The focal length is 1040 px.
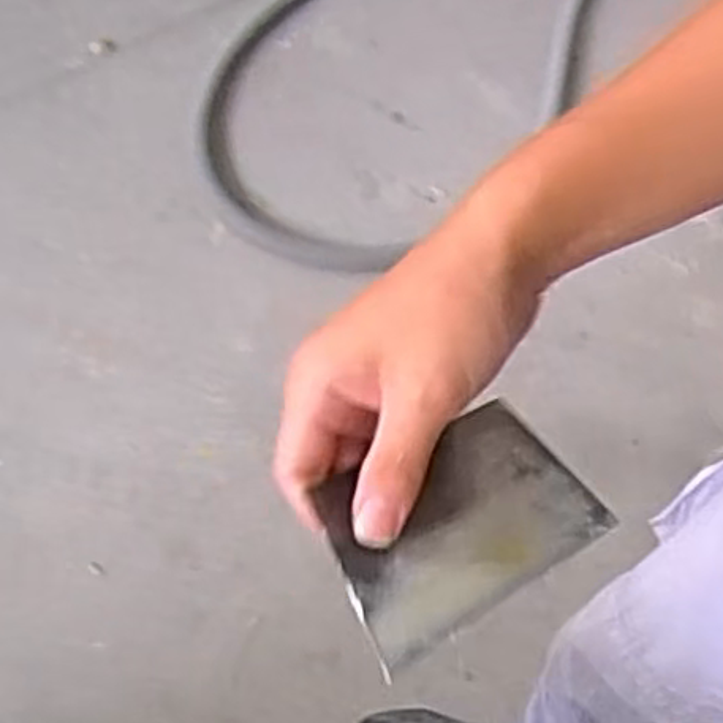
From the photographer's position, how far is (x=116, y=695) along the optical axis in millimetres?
1153

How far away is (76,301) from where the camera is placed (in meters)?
1.387

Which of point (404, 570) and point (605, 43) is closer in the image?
point (404, 570)

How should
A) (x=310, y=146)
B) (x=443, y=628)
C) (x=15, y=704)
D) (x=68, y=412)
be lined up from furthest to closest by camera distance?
1. (x=310, y=146)
2. (x=68, y=412)
3. (x=15, y=704)
4. (x=443, y=628)

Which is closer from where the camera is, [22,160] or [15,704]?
[15,704]

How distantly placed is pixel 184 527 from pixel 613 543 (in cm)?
50.5

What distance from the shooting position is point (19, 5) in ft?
5.400

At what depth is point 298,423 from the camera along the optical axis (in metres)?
0.397

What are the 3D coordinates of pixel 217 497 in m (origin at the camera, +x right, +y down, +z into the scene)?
(-0.174, 0.163, 1.257)

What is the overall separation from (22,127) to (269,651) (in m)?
0.852

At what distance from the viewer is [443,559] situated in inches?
15.67

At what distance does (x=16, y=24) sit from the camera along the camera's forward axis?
1.622 metres

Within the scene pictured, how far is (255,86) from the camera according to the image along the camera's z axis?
153.8 cm

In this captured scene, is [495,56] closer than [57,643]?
No

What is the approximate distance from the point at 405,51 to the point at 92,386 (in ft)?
2.282

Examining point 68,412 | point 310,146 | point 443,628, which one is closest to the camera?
point 443,628

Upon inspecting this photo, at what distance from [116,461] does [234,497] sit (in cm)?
15.7

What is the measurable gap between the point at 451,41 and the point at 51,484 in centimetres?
88.3

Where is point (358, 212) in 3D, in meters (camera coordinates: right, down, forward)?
(-0.005, -0.209, 1.458)

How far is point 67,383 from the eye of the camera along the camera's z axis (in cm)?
133.5

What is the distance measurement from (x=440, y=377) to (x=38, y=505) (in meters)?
0.986

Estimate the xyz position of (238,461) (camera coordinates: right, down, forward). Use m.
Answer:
(-0.151, 0.121, 1.275)

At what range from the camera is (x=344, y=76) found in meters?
1.537
